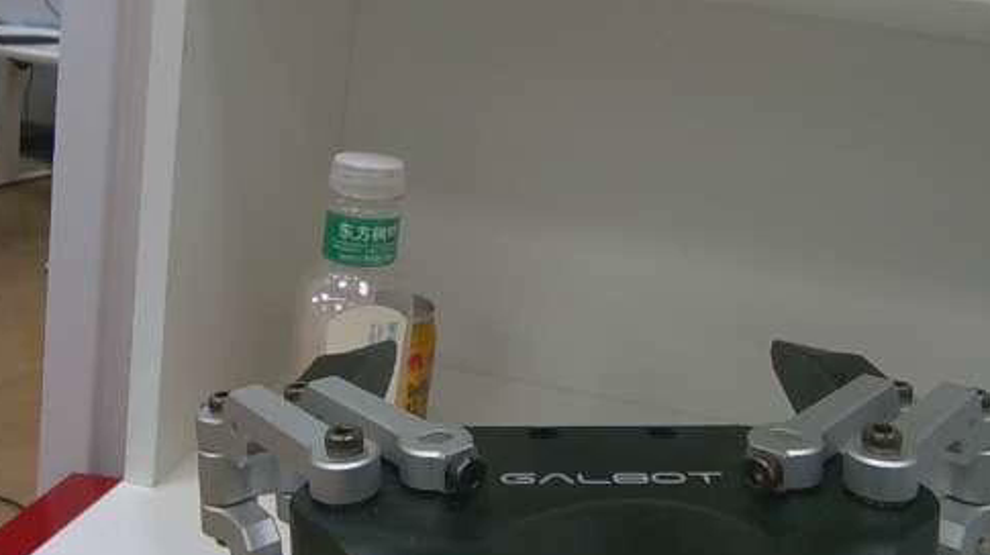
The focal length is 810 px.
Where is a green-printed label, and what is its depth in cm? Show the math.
Pixel: (358, 241)
Edges: (323, 238), (396, 243)
Apparent size = √((396 - 323)² + (243 - 238)²) = 73 px
Real size ≈ 4.0 cm
Distance from the camera = focal length · real size / apparent size = 810 · 4.0 / 73 = 44.4 cm
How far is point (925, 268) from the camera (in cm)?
61.4
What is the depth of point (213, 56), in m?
0.441
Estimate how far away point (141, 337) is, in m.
0.438
